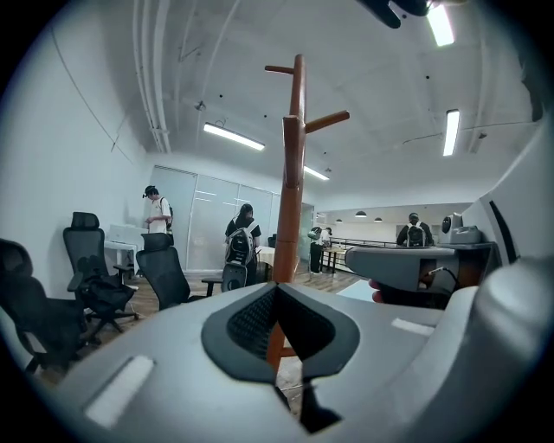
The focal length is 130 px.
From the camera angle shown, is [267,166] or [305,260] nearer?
[267,166]

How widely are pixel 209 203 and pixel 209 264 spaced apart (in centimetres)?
147.6

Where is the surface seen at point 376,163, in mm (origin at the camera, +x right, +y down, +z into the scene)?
(3198, -1825, 3380)

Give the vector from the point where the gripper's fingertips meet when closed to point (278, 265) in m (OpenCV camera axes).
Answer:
(-0.005, 0.007, 0.060)

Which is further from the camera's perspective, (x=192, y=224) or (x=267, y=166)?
(x=267, y=166)

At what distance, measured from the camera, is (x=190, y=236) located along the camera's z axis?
2.66m

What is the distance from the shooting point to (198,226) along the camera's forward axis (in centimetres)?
278.0

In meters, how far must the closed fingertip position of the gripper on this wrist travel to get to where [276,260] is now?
0.06

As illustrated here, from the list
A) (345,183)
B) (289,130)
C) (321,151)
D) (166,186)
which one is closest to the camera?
(289,130)

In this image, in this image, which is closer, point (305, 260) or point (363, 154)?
point (363, 154)

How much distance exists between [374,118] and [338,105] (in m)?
0.88

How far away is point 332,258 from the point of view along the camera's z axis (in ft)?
14.32

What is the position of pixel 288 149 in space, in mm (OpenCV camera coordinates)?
(15, -86, 146)

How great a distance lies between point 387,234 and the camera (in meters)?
4.10

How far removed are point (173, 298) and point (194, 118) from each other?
10.877 ft

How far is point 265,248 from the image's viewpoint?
10.502 ft

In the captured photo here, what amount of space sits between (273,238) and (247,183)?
171.7cm

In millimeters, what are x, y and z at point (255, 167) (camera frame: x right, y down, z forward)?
(-582, -1525, 3598)

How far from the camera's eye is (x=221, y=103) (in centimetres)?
200.1

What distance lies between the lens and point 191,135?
250.6 centimetres

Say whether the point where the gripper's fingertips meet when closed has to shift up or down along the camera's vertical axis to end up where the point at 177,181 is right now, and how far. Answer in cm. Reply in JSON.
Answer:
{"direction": "up", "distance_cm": 92.5}

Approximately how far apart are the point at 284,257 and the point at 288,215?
55mm

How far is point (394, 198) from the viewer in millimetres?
3008

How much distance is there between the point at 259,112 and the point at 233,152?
1242mm

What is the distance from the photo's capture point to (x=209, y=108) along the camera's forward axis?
6.813 ft

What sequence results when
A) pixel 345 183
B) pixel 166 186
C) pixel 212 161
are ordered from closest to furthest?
pixel 166 186
pixel 212 161
pixel 345 183

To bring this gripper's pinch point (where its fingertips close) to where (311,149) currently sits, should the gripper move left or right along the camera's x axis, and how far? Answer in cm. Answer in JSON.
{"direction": "right", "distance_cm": 103.0}
